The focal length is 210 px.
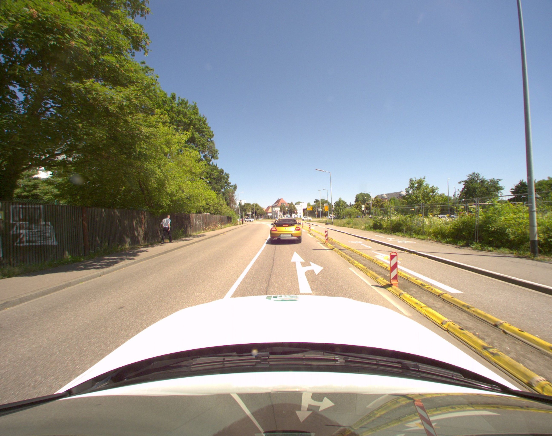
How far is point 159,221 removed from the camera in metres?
14.3

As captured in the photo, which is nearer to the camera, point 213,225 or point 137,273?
point 137,273

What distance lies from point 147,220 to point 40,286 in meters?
8.60

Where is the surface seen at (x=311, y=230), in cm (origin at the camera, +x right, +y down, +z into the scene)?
(324, 144, 2119)

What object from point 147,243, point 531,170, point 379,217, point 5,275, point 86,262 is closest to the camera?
point 5,275

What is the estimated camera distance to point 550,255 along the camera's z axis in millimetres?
6001

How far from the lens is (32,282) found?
5001 mm

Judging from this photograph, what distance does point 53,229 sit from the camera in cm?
717

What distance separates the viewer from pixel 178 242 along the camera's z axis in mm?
13295

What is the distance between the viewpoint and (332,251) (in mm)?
8830

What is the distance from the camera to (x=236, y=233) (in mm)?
21963

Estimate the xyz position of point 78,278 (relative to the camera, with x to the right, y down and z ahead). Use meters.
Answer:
(-5.19, 1.58, 5.33)

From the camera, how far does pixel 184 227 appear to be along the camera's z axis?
18456 millimetres

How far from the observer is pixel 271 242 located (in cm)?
1154

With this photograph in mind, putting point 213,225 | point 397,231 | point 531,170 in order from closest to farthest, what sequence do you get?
point 531,170, point 397,231, point 213,225

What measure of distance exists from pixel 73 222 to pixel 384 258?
11.7m

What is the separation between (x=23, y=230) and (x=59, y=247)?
1.25m

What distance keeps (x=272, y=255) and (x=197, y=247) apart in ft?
18.5

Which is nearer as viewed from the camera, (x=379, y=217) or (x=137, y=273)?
(x=137, y=273)

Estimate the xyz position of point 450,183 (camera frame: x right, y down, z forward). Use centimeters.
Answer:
(4200, -812, 5096)

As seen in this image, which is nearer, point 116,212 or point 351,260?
point 351,260

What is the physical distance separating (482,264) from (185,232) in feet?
63.1

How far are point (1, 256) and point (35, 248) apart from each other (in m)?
0.83
